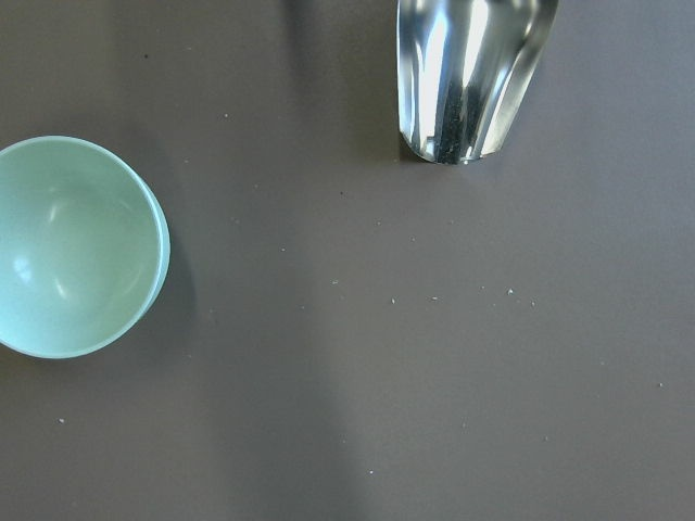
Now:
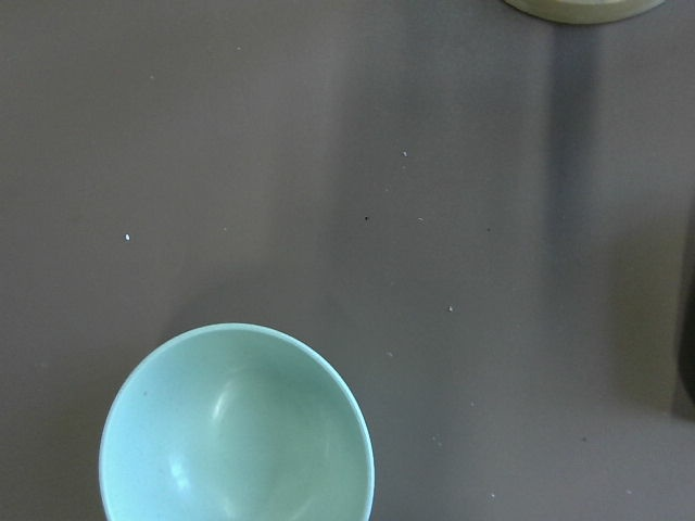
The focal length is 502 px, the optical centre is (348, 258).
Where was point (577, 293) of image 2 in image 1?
[317, 84]
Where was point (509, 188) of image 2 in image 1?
[254, 10]
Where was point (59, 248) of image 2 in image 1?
out of view
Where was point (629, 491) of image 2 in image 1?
[377, 223]
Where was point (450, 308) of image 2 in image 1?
[225, 115]
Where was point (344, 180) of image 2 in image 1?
[124, 28]
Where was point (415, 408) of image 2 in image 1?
[214, 198]
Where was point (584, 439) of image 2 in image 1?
[340, 192]
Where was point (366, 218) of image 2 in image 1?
[148, 57]
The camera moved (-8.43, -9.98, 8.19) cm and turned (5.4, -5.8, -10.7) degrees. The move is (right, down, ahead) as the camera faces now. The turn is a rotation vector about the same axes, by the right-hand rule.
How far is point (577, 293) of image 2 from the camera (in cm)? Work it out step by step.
In image 1: (317, 84)
Lens distortion: small
Without the rotation = (317, 84) rotated by (-5.4, 5.8, 10.7) degrees = (395, 137)
Parallax in x = 395 - 577 = -182 px
Pixels from centre = 395 - 348 = 47 px
Depth = (focal length * move right - pixels from centre * move ahead) / parallax = (502 * (-8.43) - 47 * 8.19) / (-182) = (-4231.86 - 384.93) / (-182) = -4616.79 / (-182) = 25.4 cm
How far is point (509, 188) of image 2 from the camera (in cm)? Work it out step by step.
In image 1: (254, 10)
Lens distortion: small
Without the rotation = (254, 10) rotated by (-5.4, 5.8, 10.7) degrees = (349, 60)
Parallax in x = 349 - 509 = -160 px
Pixels from centre = 349 - 348 = 1 px
Depth = (focal length * move right - pixels from centre * move ahead) / parallax = (502 * (-8.43) - 1 * 8.19) / (-160) = (-4231.86 - 8.19) / (-160) = -4240.05 / (-160) = 26.5 cm
